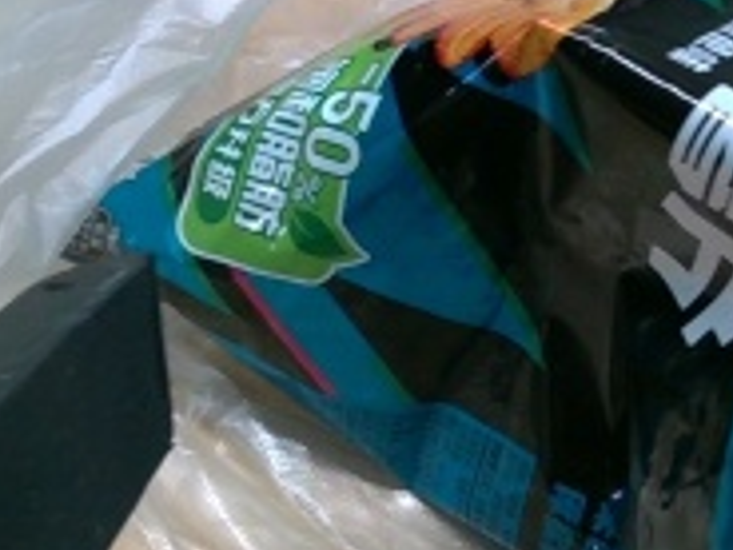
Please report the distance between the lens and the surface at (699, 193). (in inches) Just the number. 4.6
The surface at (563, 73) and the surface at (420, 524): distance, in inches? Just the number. 3.9
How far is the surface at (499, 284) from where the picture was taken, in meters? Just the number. 0.152
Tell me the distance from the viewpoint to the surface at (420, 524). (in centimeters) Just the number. 18.2
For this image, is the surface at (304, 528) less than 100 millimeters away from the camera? No.
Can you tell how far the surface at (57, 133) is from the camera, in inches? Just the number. 5.7
